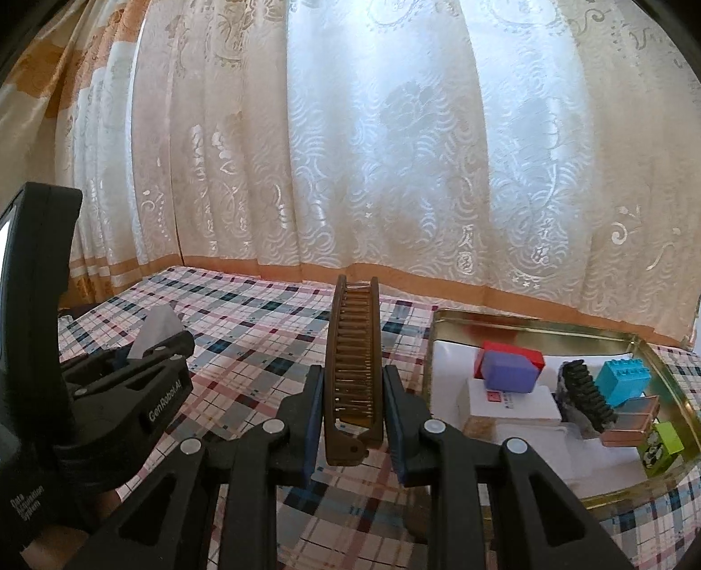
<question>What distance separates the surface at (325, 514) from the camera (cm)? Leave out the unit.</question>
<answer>12.2</answer>
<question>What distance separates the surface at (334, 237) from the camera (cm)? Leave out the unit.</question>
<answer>38.9</answer>
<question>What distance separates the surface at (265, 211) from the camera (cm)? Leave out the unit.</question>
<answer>41.0</answer>
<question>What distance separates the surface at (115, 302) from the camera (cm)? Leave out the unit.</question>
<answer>37.6</answer>
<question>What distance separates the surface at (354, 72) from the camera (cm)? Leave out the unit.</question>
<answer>31.2</answer>
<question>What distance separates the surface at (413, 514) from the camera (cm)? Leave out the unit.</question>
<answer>11.8</answer>
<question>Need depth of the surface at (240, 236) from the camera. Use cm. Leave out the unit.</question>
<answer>45.6</answer>
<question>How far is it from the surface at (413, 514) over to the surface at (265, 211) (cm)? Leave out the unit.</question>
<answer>42.2</answer>
